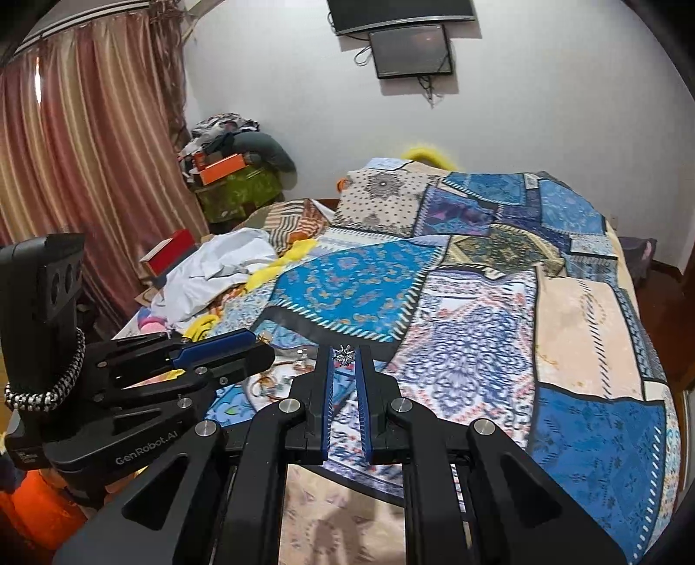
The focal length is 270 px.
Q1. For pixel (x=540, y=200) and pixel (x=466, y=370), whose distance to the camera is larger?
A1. Pixel (x=540, y=200)

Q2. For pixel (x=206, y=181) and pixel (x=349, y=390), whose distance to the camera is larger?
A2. Pixel (x=206, y=181)

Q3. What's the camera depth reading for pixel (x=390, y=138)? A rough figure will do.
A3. 4 ft

